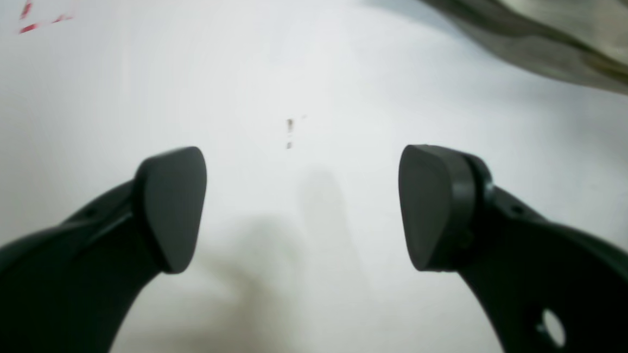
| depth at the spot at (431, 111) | 7.9 inches |
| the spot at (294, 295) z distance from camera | 7.1 inches |
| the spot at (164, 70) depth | 10.6 inches |
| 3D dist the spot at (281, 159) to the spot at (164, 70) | 6.0 inches |
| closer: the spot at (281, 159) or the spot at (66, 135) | the spot at (281, 159) |
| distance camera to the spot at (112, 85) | 10.9 inches |
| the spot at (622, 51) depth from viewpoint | 7.1 inches |
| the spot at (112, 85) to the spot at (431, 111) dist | 11.2 inches |
